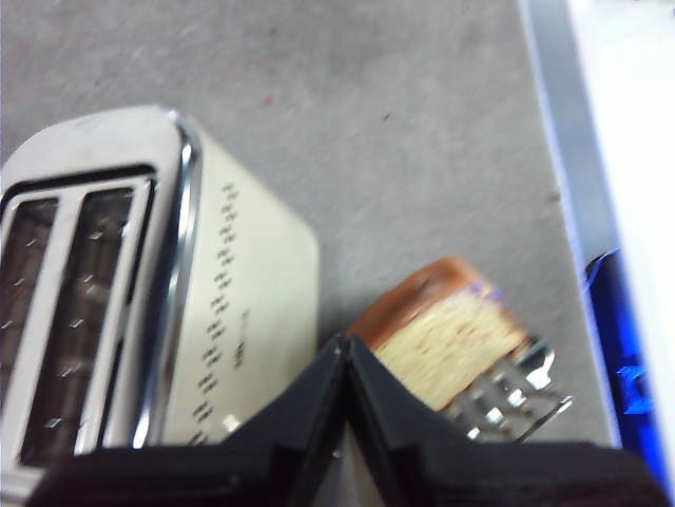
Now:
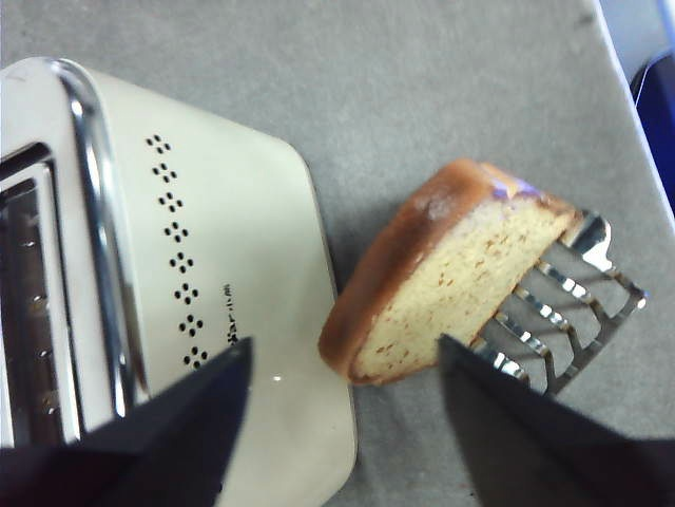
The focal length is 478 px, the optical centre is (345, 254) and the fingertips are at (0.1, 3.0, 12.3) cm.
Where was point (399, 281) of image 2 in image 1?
[394, 329]
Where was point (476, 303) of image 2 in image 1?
[437, 384]
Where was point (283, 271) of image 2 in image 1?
[285, 320]
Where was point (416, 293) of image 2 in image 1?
[401, 346]
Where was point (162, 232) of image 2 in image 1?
[215, 255]
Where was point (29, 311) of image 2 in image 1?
[76, 290]
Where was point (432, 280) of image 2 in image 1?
[415, 341]
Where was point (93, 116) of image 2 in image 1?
[195, 159]
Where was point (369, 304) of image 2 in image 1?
[369, 338]
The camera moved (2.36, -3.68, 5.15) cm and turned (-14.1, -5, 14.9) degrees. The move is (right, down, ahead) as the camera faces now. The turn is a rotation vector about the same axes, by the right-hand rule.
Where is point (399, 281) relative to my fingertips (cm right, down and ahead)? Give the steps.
Match in image 1: (394, 329)
Lens distortion: small
Corrected for the turn = (394, 329) rotated by (14.1, 5, -14.9) degrees = (439, 191)
Shift in y = 191 - 281 = -90 px
Pixels from centre = 191 - 254 = -63 px
Depth = (focal length * move down - pixels from centre * move ahead) / shift = (478 * (-3.68) - (-63) * 5.15) / (-90) = (-1759.04 - (-324.45)) / (-90) = -1434.59 / (-90) = 15.9 cm
Right of the camera = (x - centre x) * depth / focal length = (399 - 345) * 15.9 / 478 = 1.8 cm
Down from the camera = (y - centre y) * depth / focal length = (281 - 254) * 15.9 / 478 = 0.9 cm
From the fingertips = (right, down, depth) - fingertips = (1.8, 0.9, 15.9) - (0.1, 3.0, 12.3) = (1.7, -2.1, 3.6) cm
Is that point where the fingertips would close? no
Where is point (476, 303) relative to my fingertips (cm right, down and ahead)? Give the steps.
Match in image 1: (437, 384)
Lens distortion: small
Corrected for the turn = (437, 384) rotated by (14.1, 5, -14.9) degrees = (493, 233)
Shift in y = 233 - 303 = -70 px
Pixels from centre = 233 - 254 = -21 px
Depth = (focal length * move down - pixels from centre * move ahead) / shift = (478 * (-3.68) - (-21) * 5.15) / (-70) = (-1759.04 - (-108.15)) / (-70) = -1650.89 / (-70) = 23.6 cm
Right of the camera = (x - centre x) * depth / focal length = (476 - 345) * 23.6 / 478 = 6.5 cm
Down from the camera = (y - centre y) * depth / focal length = (303 - 254) * 23.6 / 478 = 2.4 cm
From the fingertips = (right, down, depth) - fingertips = (6.5, 2.4, 23.6) - (0.1, 3.0, 12.3) = (6.4, -0.6, 11.3) cm
Is that point where the fingertips would close? no
